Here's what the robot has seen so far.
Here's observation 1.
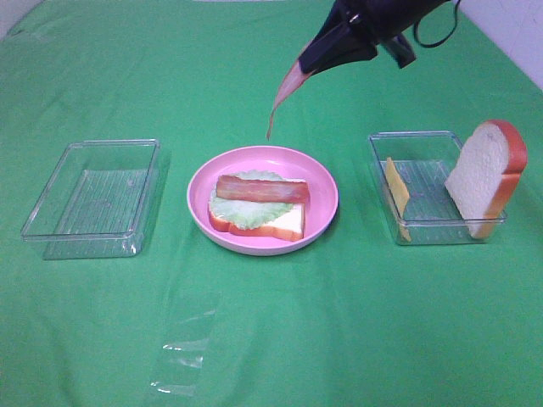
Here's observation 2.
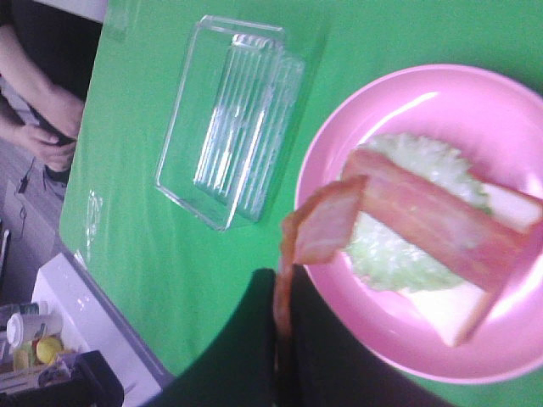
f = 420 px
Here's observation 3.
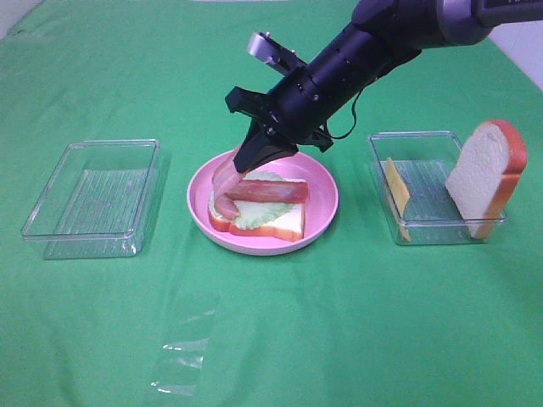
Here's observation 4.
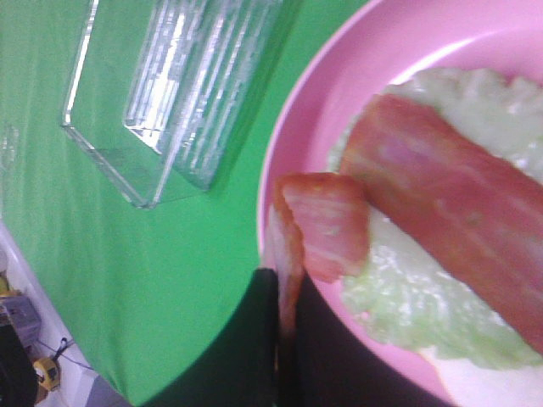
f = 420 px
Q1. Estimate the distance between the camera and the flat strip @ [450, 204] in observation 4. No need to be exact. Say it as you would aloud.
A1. one hundred fifty-seven millimetres

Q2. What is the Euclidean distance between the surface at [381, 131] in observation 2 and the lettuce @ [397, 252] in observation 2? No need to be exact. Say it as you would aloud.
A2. ninety-nine millimetres

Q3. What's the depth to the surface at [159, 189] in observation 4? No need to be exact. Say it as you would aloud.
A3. two hundred forty-six millimetres

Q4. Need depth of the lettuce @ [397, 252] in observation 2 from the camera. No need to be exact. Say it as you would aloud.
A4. two hundred ninety-six millimetres

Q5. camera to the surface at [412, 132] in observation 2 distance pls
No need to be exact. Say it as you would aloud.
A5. three hundred twenty-four millimetres

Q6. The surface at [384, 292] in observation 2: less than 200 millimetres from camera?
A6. no

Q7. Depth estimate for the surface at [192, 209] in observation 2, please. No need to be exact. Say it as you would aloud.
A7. four hundred twenty-eight millimetres

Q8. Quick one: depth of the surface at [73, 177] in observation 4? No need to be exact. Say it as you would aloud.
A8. four hundred twelve millimetres

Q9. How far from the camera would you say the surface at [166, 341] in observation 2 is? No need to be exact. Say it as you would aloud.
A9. five hundred twenty millimetres

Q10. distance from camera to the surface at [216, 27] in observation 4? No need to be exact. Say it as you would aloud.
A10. two hundred seventy-eight millimetres

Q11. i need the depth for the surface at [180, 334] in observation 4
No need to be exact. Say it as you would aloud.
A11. three hundred fourteen millimetres

